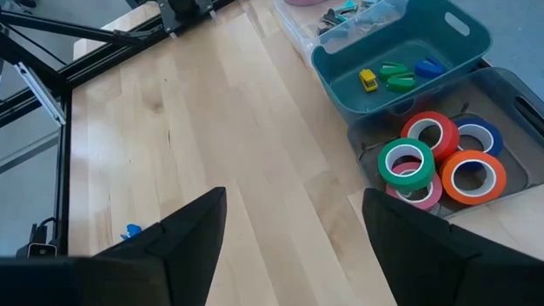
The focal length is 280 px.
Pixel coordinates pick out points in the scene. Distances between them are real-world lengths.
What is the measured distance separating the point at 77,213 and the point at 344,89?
0.532m

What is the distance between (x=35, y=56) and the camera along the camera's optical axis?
629mm

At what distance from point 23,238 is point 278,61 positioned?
1.919 feet

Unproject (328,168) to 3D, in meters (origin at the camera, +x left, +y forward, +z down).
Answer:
(-0.083, 0.418, 0.022)

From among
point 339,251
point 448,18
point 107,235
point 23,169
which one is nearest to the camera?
point 339,251

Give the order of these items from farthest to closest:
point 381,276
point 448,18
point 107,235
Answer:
point 107,235, point 448,18, point 381,276

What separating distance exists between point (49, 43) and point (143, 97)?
0.353 meters

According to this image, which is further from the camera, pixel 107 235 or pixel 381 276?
pixel 107 235

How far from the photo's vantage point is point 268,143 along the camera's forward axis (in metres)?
0.466

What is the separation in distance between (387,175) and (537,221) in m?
0.172

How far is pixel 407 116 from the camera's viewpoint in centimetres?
38.0

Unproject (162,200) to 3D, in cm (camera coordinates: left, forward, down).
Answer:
(18.7, 48.0, 8.1)

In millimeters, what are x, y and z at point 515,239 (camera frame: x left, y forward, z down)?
(-275, 316, 97)

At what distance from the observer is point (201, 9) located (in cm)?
64.9

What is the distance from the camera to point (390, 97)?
0.431 meters

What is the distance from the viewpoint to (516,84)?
312mm

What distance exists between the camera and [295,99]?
48.8 cm

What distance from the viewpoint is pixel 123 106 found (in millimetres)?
617

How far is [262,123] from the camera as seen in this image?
48.8 centimetres

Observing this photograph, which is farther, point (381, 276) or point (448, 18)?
point (448, 18)

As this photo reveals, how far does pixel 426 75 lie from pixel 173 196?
44.5 centimetres

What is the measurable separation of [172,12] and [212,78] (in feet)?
0.782
